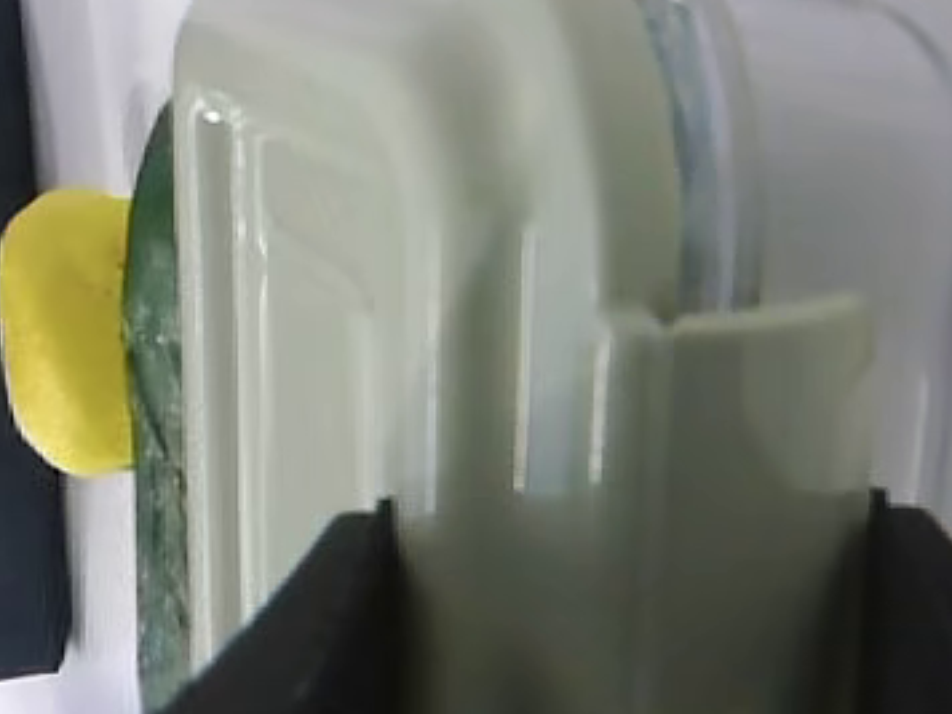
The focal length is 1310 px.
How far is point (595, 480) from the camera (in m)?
0.096
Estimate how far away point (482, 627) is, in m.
0.103
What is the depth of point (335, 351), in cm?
12.9
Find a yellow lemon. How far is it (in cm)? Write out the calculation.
Position in the image: (62, 242)
Opposite edges: (61, 191), (65, 471)
Span in the image = sqrt((65 - 61)^2 + (471 - 191)^2) = 280 px
Physical span ≈ 6.6 cm
Depth = focal length * physical span / span in the image = 1310 * 6.6 / 280 = 30.9 cm
